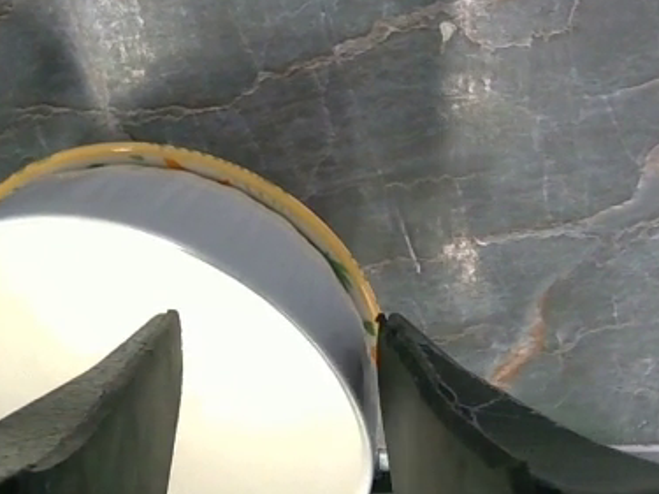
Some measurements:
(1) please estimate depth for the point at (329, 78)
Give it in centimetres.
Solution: 20.1
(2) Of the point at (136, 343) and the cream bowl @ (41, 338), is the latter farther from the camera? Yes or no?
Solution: Yes.
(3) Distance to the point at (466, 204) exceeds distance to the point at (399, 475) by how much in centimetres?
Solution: 9.4
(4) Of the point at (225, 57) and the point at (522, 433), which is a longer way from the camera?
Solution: point at (225, 57)
